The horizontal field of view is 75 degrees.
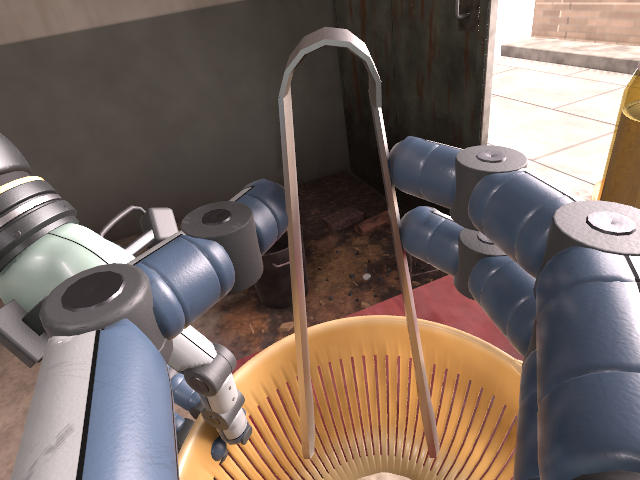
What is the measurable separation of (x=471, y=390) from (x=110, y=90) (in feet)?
7.730

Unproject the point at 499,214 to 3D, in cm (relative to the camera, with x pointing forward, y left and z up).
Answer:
(8.7, -3.8, 0.5)

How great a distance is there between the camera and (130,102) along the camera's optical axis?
7.187 feet

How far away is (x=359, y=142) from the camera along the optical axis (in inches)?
99.45

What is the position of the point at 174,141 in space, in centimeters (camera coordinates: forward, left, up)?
(236.4, 82.5, 55.8)

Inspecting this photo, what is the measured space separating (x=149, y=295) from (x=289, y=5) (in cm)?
253.2

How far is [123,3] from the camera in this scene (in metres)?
1.987

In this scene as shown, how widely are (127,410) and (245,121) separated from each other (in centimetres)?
254.2

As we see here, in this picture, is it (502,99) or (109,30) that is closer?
(109,30)

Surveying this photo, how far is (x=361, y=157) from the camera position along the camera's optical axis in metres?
2.571

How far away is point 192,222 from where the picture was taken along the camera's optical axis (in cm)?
10.6

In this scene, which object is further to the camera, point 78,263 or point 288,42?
point 288,42

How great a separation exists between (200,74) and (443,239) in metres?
2.415

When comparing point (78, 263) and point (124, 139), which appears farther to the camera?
point (124, 139)

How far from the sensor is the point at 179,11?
2087 millimetres

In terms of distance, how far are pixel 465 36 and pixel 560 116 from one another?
7.062 feet

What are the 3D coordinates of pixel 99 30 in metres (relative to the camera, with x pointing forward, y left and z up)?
(2.000, 1.058, 1.005)

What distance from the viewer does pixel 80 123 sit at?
7.050 feet

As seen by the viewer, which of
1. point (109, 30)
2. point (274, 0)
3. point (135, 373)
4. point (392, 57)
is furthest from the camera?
point (274, 0)

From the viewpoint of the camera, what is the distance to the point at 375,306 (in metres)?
0.461

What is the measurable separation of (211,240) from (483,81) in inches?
60.40

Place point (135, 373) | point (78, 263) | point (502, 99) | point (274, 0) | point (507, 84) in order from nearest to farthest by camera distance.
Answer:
point (135, 373)
point (78, 263)
point (274, 0)
point (502, 99)
point (507, 84)

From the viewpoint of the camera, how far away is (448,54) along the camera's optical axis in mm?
1535
